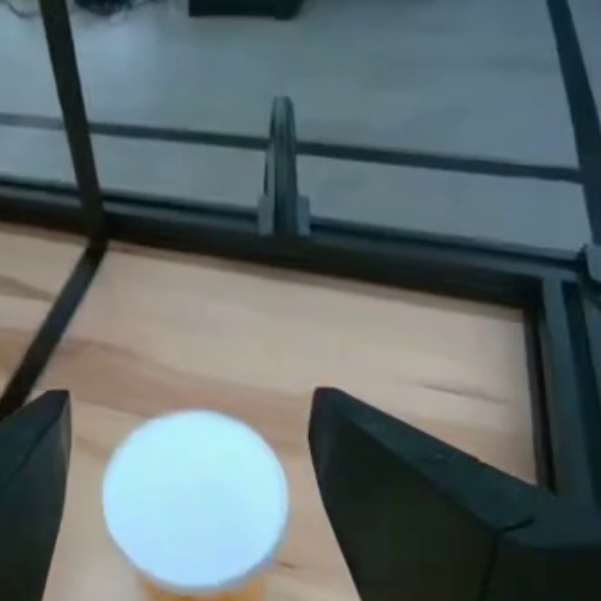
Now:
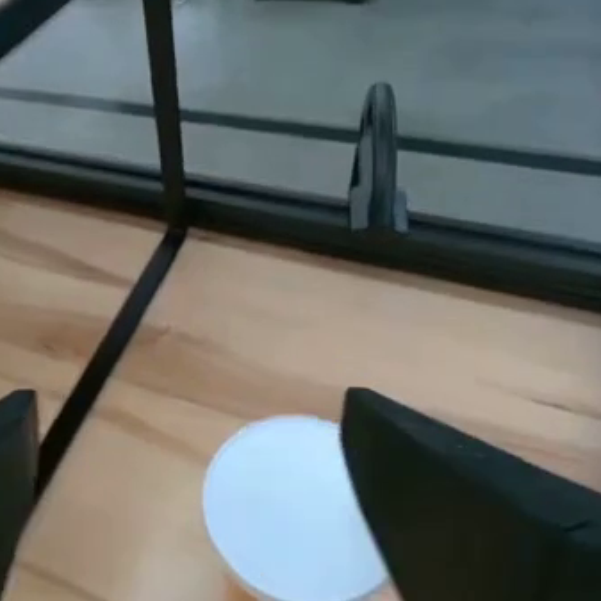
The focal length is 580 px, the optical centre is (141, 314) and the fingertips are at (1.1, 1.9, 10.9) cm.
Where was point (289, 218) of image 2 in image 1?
[202, 227]
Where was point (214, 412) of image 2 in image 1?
[135, 417]
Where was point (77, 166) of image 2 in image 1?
out of view
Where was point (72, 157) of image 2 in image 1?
out of view
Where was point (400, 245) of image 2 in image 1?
[306, 248]
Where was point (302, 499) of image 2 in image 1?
[197, 489]
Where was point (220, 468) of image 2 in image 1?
[119, 466]
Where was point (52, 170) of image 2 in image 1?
out of view
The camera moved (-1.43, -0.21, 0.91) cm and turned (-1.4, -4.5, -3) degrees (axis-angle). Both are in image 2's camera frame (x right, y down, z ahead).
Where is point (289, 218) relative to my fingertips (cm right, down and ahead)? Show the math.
In image 1: (202, 227)
Lens distortion: small
With the camera's turn undone = (202, 227) rotated by (1.4, 4.5, 3) degrees = (254, 216)
Parallax in x = 254 - 289 = -35 px
Pixels from centre = 254 - 141 = 113 px
Depth = (focal length * move right - pixels from centre * move ahead) / parallax = (580 * (-1.43) - 113 * 0.91) / (-35) = (-829.4 - 102.83) / (-35) = -932.23 / (-35) = 26.6 cm
Right of the camera = (x - centre x) * depth / focal length = (289 - 141) * 26.6 / 580 = 6.8 cm
Down from the camera = (y - centre y) * depth / focal length = (218 - 314) * 26.6 / 580 = -4.4 cm
Offset = (right, down, depth) - fingertips = (6.8, -4.4, 26.6) - (1.1, 1.9, 10.9) = (5.7, -6.3, 15.7) cm
Between the fingers? no
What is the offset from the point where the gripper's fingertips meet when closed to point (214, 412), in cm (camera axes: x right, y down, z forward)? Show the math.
In image 1: (135, 417)
Lens distortion: small
With the camera's turn undone = (135, 417) rotated by (1.4, 4.5, 3) degrees = (176, 403)
Parallax in x = 176 - 214 = -38 px
Pixels from centre = 176 - 141 = 35 px
Depth = (focal length * move right - pixels from centre * move ahead) / parallax = (580 * (-1.43) - 35 * 0.91) / (-38) = (-829.4 - 31.85) / (-38) = -861.25 / (-38) = 22.7 cm
Right of the camera = (x - centre x) * depth / focal length = (214 - 141) * 22.7 / 580 = 2.9 cm
Down from the camera = (y - centre y) * depth / focal length = (412 - 314) * 22.7 / 580 = 3.8 cm
Offset = (right, down, depth) - fingertips = (2.9, 3.8, 22.7) - (1.1, 1.9, 10.9) = (1.8, 1.9, 11.8) cm
Between the fingers? no
